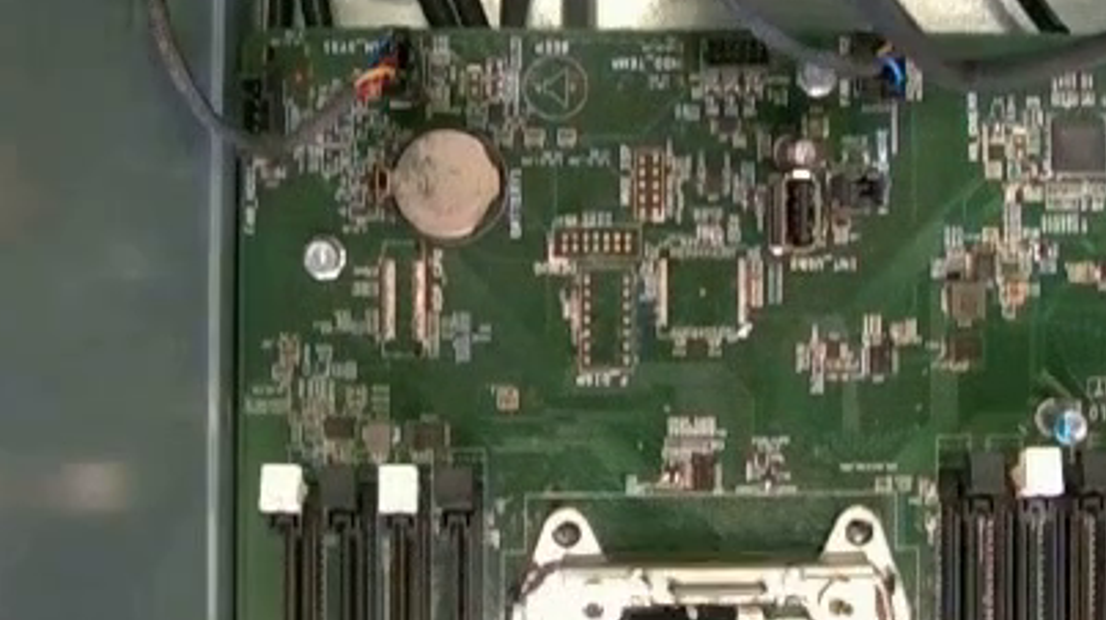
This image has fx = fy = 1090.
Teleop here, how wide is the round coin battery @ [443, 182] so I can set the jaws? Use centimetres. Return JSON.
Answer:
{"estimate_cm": 2.0}
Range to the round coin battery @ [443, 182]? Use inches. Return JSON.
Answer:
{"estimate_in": 8.0}
